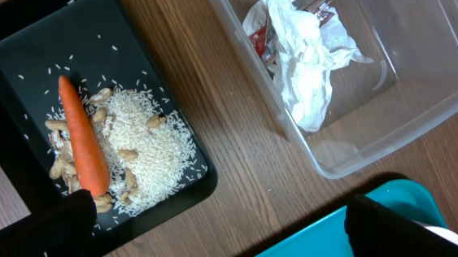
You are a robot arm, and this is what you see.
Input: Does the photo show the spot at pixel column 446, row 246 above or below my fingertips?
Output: The spot at pixel column 446, row 246 appears below the fingertips in the photo.
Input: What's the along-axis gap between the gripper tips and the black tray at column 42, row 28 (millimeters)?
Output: I'd say 232 mm.
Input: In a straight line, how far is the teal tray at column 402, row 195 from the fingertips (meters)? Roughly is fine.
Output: Approximately 0.34 m.
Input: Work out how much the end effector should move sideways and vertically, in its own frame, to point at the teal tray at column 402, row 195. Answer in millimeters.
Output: The sideways and vertical offset from the gripper's axis to the teal tray at column 402, row 195 is 232 mm to the right and 171 mm down.
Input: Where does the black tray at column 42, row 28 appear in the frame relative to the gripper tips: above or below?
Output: The black tray at column 42, row 28 appears above the gripper tips in the frame.
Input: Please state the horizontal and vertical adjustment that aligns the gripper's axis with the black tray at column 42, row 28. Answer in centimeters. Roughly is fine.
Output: Shift 20 cm to the left and 3 cm up.
